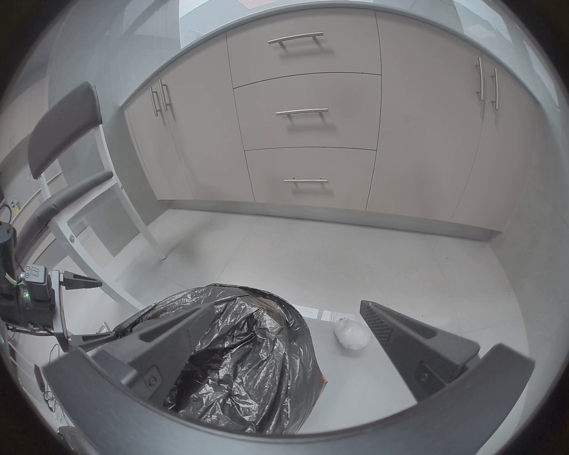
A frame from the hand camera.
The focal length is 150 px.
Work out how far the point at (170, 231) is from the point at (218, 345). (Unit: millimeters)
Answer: About 856 millimeters, straight-line.
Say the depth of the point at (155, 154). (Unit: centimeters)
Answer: I'd say 64.3 centimeters.
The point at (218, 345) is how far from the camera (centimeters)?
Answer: Roughly 13.6 centimeters.
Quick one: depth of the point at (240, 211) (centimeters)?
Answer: The camera is 81.6 centimeters from the point at (240, 211).
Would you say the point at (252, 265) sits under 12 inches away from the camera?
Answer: nope
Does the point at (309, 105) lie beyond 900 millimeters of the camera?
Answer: nope
